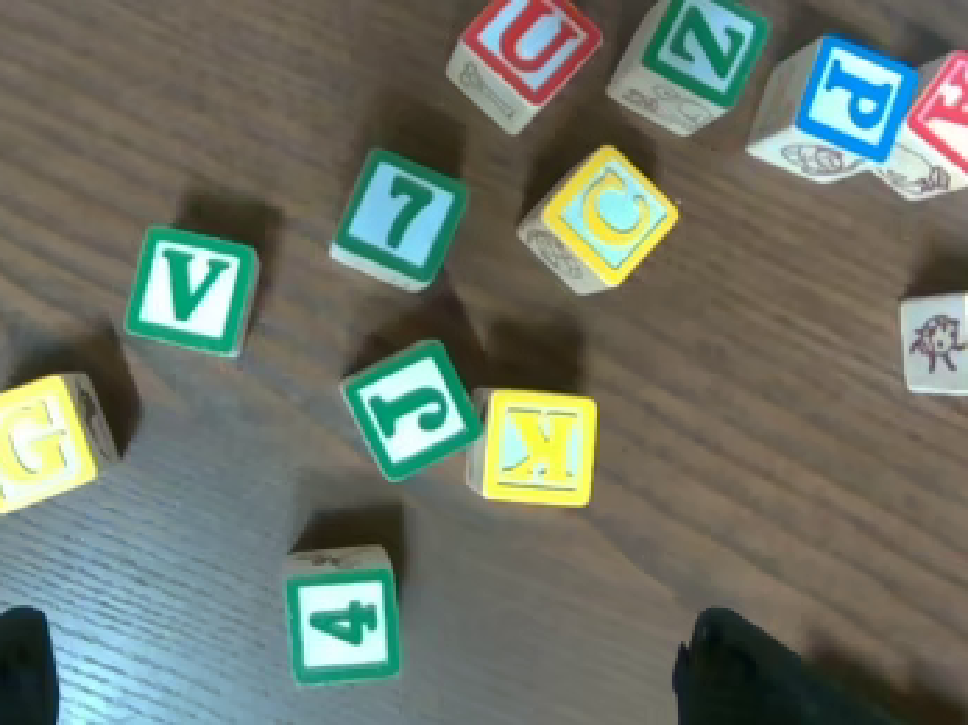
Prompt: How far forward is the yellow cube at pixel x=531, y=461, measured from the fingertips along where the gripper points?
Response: 13.9 cm

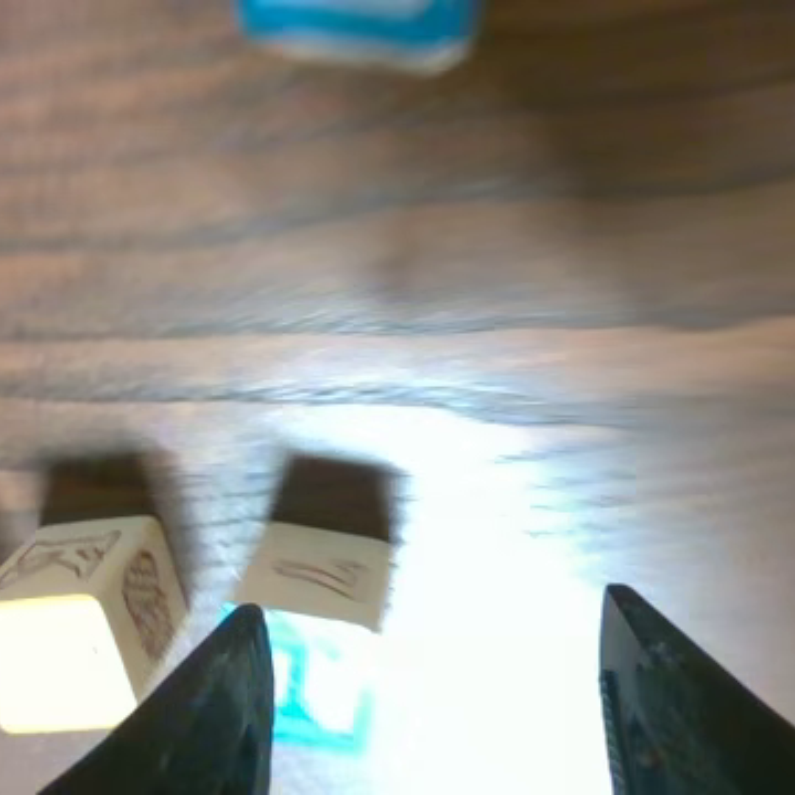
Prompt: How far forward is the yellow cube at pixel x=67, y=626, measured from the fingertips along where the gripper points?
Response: 3.2 cm

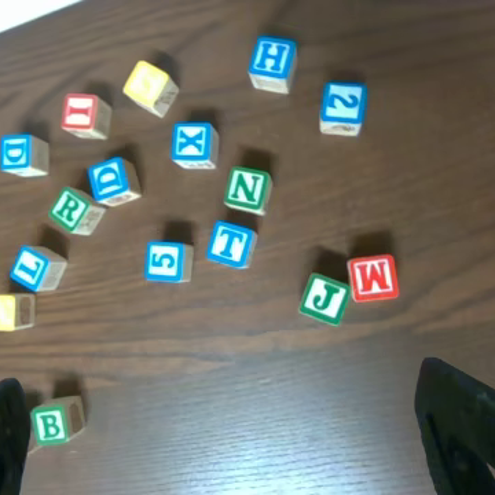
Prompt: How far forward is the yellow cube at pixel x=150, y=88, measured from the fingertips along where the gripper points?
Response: 30.9 cm

